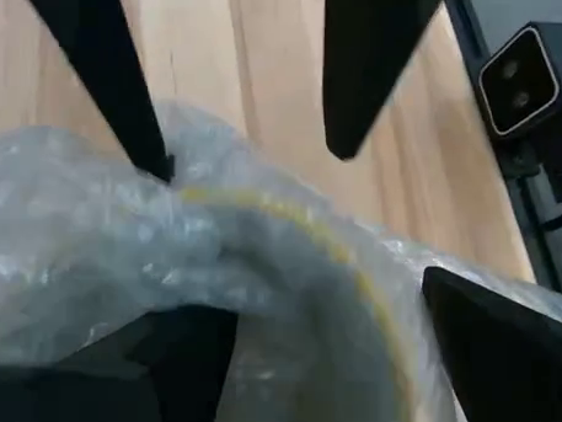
When the spot at pixel (358, 31) and the spot at pixel (506, 79) are compared by distance to the camera, the closer is the spot at pixel (358, 31).
In camera coordinates, the spot at pixel (401, 174) has a depth of 0.211 metres.
The spot at pixel (385, 128) sits 0.218 metres from the camera.
Of the spot at pixel (480, 335) and the spot at pixel (27, 33), nearest the camera position is the spot at pixel (480, 335).
The z-distance from the camera to the spot at pixel (245, 7) is 0.230 metres.
